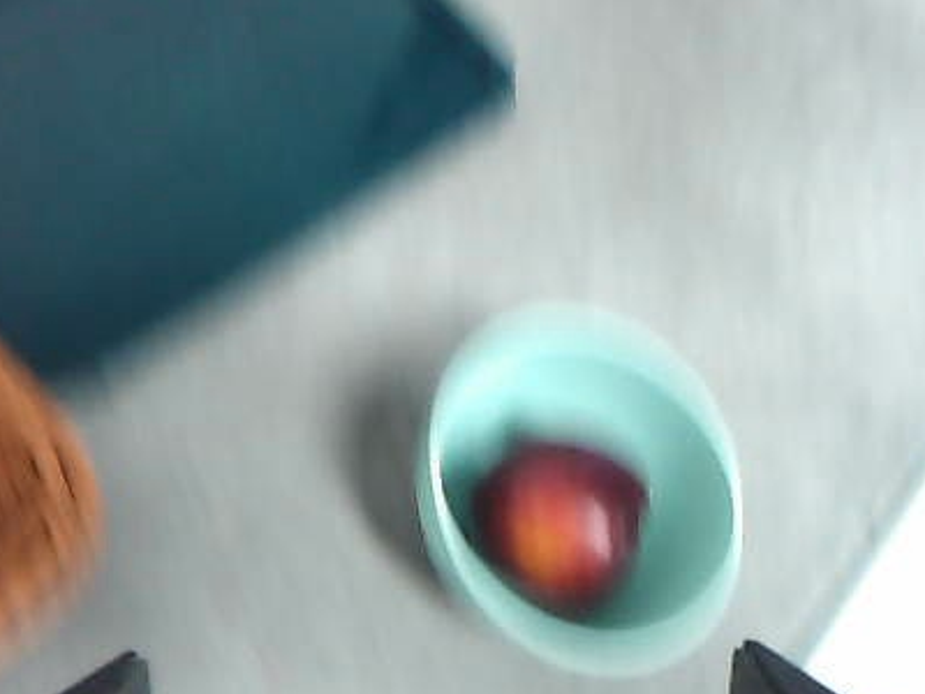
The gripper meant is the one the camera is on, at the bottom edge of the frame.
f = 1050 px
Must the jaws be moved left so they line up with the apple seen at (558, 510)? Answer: No.
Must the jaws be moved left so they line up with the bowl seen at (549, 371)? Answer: No.
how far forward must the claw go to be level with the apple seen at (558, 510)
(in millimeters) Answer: 210
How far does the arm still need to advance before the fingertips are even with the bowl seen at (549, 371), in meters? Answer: 0.277
